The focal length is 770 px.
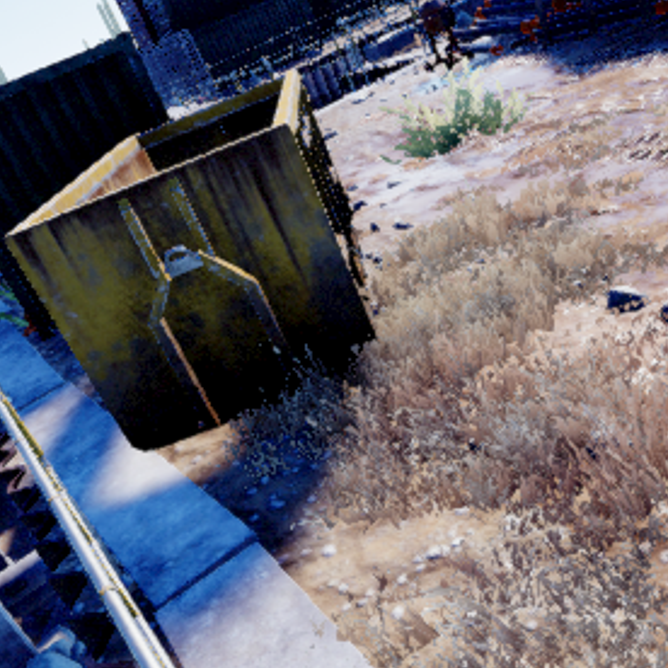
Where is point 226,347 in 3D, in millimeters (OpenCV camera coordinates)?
(-695, 95, 5155)

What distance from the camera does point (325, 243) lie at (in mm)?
4893

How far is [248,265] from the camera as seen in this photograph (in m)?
4.93

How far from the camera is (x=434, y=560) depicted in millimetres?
3389

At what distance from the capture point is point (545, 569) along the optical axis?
2925 millimetres

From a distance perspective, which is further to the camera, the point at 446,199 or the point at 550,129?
the point at 550,129

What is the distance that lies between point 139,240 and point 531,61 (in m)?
10.2

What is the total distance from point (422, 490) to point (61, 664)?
1226cm

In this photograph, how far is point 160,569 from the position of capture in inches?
162

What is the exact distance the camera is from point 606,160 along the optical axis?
7.48m

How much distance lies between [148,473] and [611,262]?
11.3ft

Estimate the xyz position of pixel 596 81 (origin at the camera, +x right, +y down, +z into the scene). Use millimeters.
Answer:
(3633, -3462, 10578)

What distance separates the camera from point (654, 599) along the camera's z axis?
264 cm

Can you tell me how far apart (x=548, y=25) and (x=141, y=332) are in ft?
36.5

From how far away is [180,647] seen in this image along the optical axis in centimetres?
350

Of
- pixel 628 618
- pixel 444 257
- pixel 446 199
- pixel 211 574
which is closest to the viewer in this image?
pixel 628 618

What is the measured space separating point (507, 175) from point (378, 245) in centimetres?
183

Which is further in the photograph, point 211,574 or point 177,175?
point 177,175

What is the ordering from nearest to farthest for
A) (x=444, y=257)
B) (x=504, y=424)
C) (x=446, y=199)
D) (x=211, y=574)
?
(x=504, y=424), (x=211, y=574), (x=444, y=257), (x=446, y=199)

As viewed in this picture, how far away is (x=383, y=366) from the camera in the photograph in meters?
4.84

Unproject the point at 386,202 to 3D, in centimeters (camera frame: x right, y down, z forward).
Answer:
(64, -154, 918)

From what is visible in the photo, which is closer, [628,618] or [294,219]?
[628,618]

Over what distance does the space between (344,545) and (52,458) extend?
3115 mm
